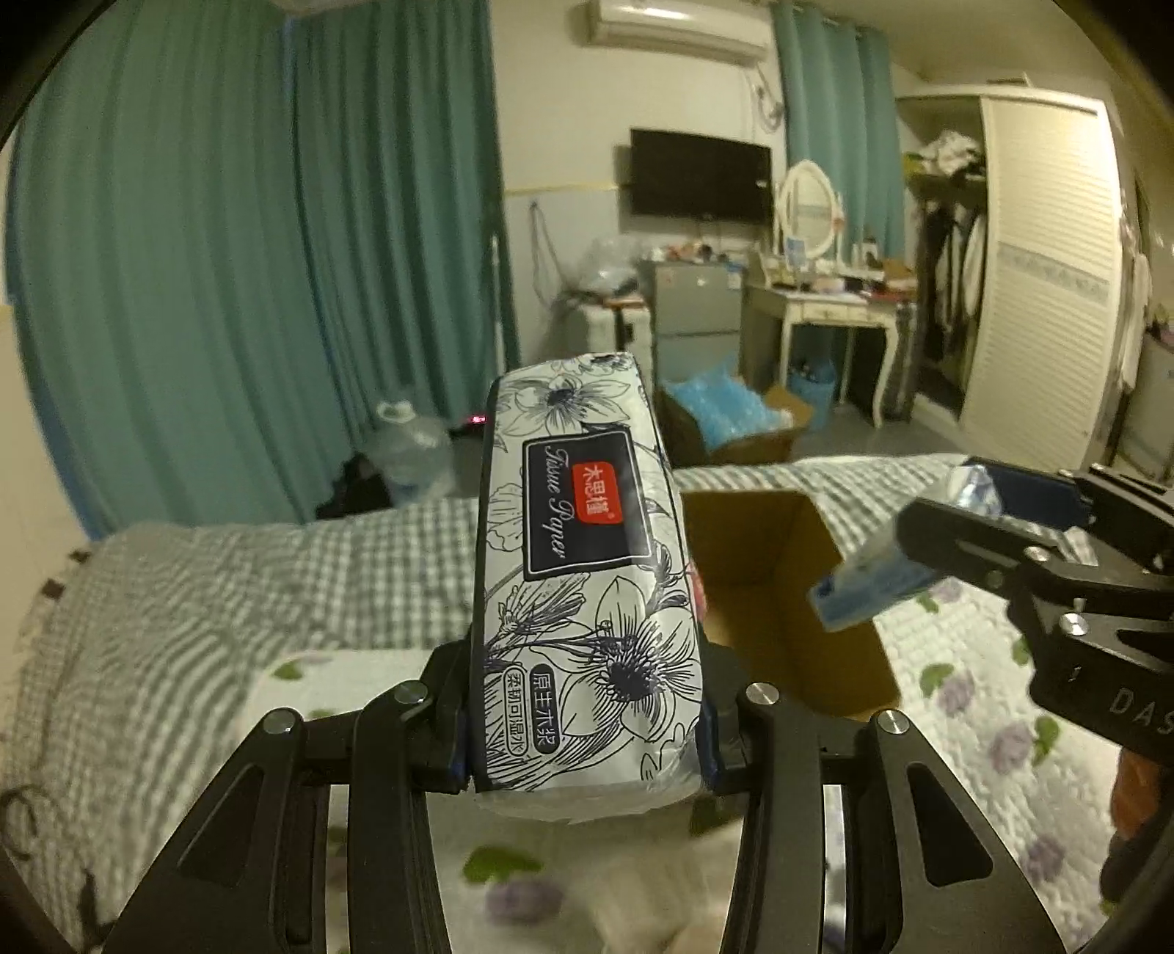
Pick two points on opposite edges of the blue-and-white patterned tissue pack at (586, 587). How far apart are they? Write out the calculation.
True size ≈ 4.2 cm
Edge pixels: (477, 587), (690, 587)
Apparent size = 690 − 477 = 213 px
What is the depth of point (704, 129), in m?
1.547
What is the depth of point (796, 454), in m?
1.820
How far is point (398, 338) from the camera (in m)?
1.903
